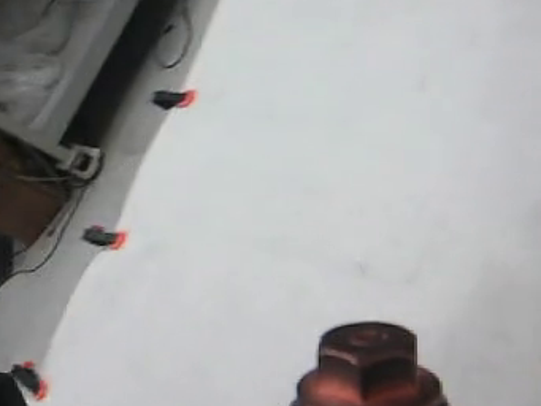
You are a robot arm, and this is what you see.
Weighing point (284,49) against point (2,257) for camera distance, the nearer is point (284,49).
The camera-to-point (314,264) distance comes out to 0.56 m.
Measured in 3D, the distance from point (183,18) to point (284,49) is 1.77 m.
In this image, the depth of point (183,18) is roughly 2.39 m.
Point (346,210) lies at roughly 0.56 m from the camera.
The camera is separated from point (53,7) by 2.38 m.
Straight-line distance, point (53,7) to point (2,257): 0.78 m.
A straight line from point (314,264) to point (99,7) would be 1.95 m long.
